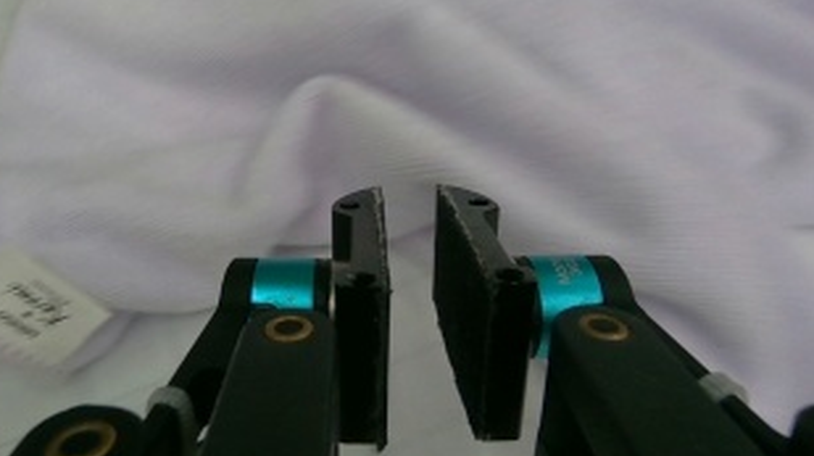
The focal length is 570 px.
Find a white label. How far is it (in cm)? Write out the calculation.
Position in the image: (30, 301)
Opposite edges: (6, 341), (51, 273)
Size in the image = sqrt((51 - 6)**2 + (341 - 273)**2) = 82 px
Actual size ~ 2.1 cm
Depth = focal length * actual size / size in the image = 570 * 2.1 / 82 = 14.6 cm
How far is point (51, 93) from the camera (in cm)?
19.8
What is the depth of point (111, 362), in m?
0.153
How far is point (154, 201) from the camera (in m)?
0.178
